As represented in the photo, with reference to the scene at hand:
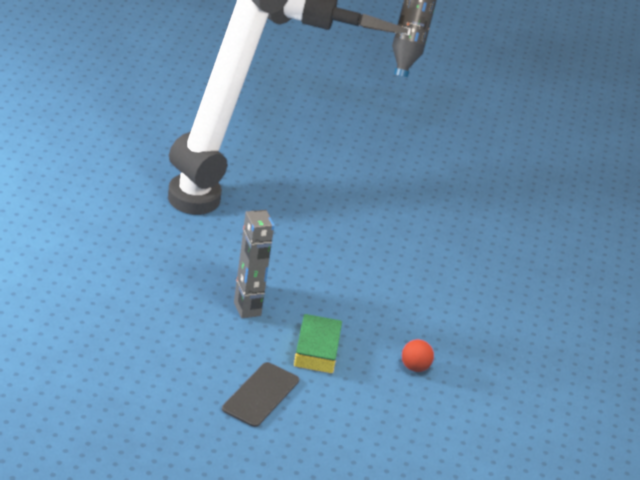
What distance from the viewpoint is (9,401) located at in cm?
249.2

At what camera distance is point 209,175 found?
292.7 cm

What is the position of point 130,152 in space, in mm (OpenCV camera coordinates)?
(-385, -178, 3108)

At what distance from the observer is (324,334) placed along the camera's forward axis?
267.9 centimetres

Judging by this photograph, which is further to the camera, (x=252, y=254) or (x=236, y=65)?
(x=236, y=65)

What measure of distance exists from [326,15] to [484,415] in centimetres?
96.1

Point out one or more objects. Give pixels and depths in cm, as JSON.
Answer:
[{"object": "phone", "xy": [260, 394], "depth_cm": 257.4}, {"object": "box", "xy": [253, 263], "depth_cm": 266.6}]

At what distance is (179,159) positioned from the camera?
9.604 ft

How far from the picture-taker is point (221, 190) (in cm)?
299.0

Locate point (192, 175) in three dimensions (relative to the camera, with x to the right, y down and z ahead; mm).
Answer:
(-242, -123, 2905)

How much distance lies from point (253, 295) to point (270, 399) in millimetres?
226

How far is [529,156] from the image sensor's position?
3.30m

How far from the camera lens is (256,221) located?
262.8cm

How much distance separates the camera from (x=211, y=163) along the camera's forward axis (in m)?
2.91

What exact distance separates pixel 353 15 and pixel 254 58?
410mm

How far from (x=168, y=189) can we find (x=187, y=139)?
11.4 centimetres

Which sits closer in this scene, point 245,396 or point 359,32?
point 245,396
